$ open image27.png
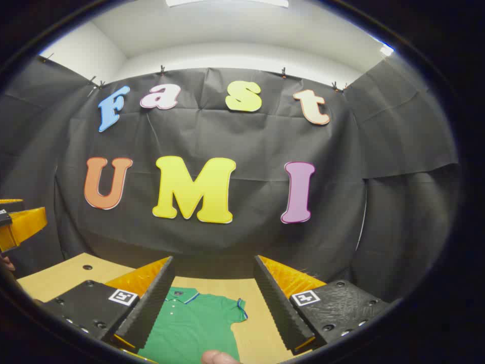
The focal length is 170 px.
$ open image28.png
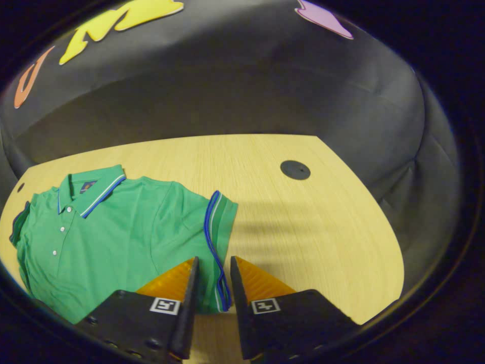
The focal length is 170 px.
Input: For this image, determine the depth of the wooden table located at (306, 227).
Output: Approx. 17.9 cm.
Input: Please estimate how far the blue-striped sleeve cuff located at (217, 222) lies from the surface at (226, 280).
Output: Approx. 7.6 cm.
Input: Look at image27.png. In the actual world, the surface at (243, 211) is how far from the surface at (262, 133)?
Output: Approx. 44.8 cm.
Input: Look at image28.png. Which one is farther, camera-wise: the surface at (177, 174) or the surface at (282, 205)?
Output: The surface at (177, 174).
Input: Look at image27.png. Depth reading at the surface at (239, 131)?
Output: Approx. 77.2 cm.
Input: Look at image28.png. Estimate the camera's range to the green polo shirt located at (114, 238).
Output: Approx. 14.0 cm.
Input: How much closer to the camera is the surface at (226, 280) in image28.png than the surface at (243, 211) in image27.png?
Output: 56.1 cm.
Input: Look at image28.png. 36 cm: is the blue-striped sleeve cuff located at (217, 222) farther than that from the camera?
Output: No.
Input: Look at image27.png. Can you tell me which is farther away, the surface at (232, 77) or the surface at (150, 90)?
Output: The surface at (232, 77).
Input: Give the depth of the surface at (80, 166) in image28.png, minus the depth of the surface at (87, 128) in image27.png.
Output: -38.5 cm.
